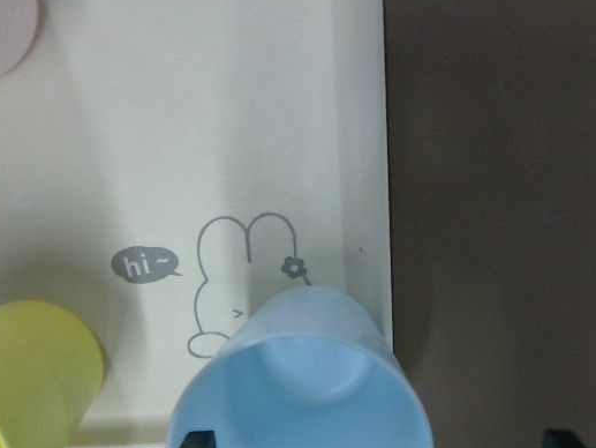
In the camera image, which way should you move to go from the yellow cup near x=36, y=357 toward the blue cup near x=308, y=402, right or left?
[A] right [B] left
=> A
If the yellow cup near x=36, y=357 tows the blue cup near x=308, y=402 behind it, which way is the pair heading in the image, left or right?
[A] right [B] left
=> B
